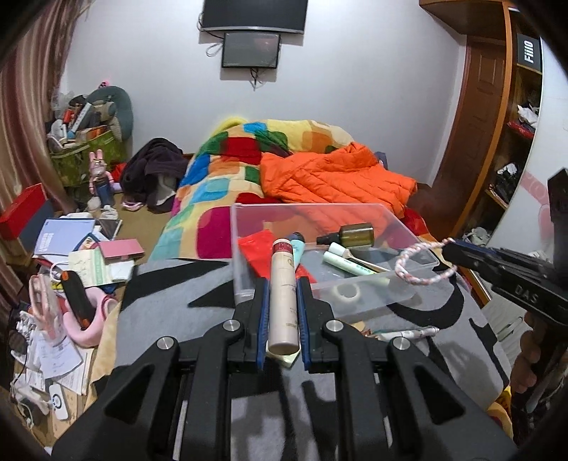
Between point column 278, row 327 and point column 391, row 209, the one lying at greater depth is point column 391, row 209.
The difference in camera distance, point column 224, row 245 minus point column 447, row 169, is -1388 mm.
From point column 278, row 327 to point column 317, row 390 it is 137 mm.
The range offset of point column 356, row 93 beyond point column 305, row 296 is 1379 mm.
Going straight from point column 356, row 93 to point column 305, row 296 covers 1889 mm.
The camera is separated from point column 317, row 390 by 167 mm.
